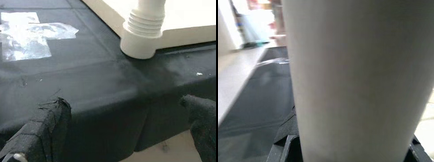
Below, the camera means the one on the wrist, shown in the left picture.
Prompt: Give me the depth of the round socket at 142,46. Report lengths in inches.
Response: 9.2 inches

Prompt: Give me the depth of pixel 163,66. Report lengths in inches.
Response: 9.6 inches

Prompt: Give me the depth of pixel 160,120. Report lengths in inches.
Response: 9.1 inches

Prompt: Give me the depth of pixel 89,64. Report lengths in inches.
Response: 8.9 inches

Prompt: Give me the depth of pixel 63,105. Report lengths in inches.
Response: 3.7 inches

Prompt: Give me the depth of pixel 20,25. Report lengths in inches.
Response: 11.0 inches

